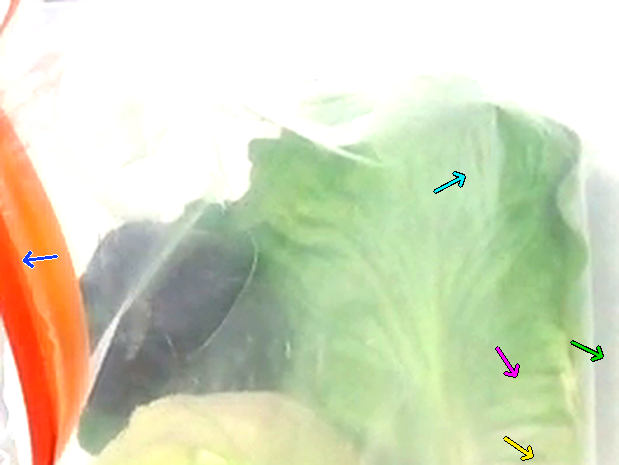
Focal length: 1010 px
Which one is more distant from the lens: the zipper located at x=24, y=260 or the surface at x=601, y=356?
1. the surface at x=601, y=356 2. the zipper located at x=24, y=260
1. the surface at x=601, y=356
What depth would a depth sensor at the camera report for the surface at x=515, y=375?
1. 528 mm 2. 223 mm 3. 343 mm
3. 343 mm
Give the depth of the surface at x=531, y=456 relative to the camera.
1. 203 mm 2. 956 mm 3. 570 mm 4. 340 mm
4. 340 mm
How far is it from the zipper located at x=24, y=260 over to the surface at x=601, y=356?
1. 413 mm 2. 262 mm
2. 262 mm
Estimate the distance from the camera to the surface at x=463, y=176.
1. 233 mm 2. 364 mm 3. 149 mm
2. 364 mm
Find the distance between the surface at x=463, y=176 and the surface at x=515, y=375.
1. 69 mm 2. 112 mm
1. 69 mm
